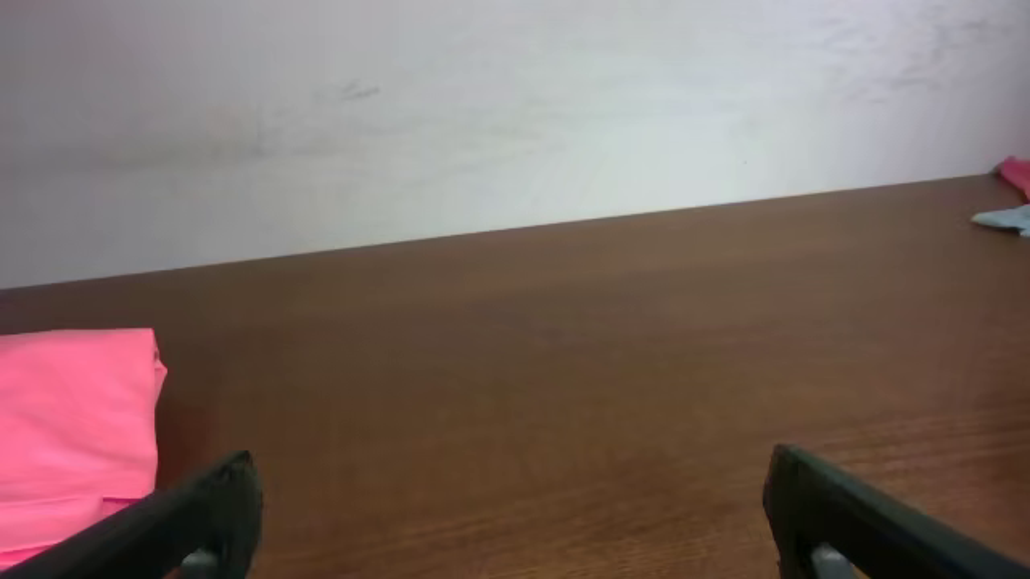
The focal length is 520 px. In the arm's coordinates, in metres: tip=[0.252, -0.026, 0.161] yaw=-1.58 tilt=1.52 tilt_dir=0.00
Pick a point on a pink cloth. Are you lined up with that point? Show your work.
Pink cloth: at (81, 377)
Going straight down, the gripper lands: below the picture
Offset right in the picture ≈ -0.278 m
Offset up in the picture ≈ 0.186 m
Picture right, in the arm's axes = (cos(yaw), sin(yaw)) = (cos(-1.58), sin(-1.58)) = (-0.009, -1.000)
Picture up, in the arm's axes = (-sin(yaw), cos(yaw)) = (1.000, -0.009)
Move = offset right · picture right + offset up · picture up = -0.278 · (-0.009, -1.000) + 0.186 · (1.000, -0.009) = (0.189, 0.276) m
Goal = tip + move = (0.252, -0.026) + (0.189, 0.276) = (0.441, 0.250) m
Distance to move = √(0.189² + 0.276²) = 0.335 m
Lined up (within 0.02 m)? 0.335 ≥ 0.02, so no
